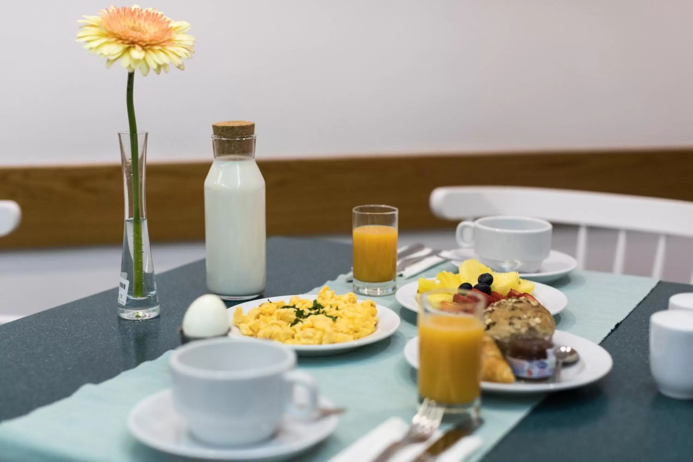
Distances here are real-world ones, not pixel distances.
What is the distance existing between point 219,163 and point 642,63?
6.30 ft

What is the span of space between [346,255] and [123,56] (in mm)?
725

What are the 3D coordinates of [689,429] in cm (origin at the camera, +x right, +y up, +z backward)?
(38, -22, -84)

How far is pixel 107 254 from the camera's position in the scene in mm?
2539

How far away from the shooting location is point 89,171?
238cm

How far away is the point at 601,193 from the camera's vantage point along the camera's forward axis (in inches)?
83.2

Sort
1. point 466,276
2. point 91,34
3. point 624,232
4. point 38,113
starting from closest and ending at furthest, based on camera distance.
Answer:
point 91,34 → point 466,276 → point 624,232 → point 38,113

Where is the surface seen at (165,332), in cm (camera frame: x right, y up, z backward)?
(-27, -15, -114)

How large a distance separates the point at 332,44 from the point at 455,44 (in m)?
0.41

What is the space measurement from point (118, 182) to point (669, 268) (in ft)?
6.50

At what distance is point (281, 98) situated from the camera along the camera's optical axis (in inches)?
98.3

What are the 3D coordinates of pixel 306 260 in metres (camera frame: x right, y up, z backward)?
(-0.08, -0.06, -1.60)

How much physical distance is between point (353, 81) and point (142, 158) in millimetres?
1468

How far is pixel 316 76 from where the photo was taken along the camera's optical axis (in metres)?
2.50

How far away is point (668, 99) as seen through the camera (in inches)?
106

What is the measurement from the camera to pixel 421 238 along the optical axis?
2729mm

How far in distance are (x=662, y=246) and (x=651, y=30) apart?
1194 millimetres

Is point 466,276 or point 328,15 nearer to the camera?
point 466,276

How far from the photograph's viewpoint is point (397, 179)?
2.57 m

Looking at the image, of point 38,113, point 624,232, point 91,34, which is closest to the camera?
point 91,34

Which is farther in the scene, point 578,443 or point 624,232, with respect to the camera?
point 624,232

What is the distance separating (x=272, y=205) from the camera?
2.53m

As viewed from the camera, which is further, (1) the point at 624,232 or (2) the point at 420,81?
(2) the point at 420,81
